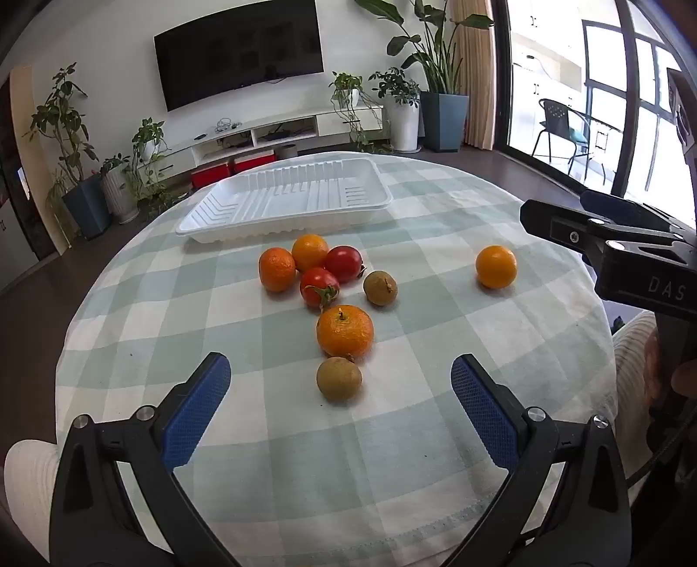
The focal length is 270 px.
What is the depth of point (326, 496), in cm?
11.1
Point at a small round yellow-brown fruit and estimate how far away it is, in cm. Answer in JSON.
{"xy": [340, 378], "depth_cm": 14.6}
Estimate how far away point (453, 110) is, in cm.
178.2
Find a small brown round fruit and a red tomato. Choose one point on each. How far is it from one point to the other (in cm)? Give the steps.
Small brown round fruit: pixel (378, 286), depth ≈ 20.5 cm
Red tomato: pixel (344, 262), depth ≈ 23.0 cm
Difference across the image ≈ 3.2 cm
Depth difference = 23.0 - 20.5 = 2.5 cm
Total distance = sqrt(difference across the image^2 + depth difference^2) = sqrt(3.2^2 + 2.5^2) = 4.1 cm
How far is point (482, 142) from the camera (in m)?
2.088
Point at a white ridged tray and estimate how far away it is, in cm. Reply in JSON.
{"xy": [337, 193], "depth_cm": 38.8}
